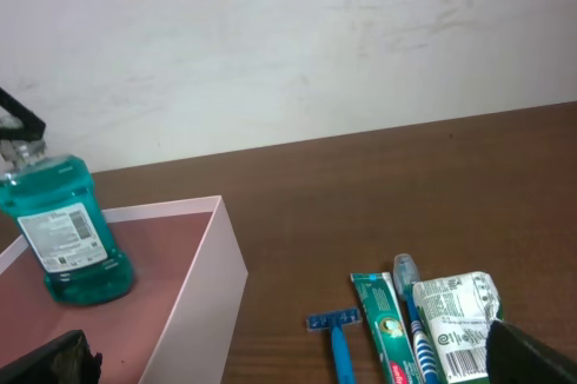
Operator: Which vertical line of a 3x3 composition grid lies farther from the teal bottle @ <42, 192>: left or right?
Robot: Right
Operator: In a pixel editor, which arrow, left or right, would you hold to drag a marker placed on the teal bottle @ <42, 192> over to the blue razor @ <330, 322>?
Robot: Right
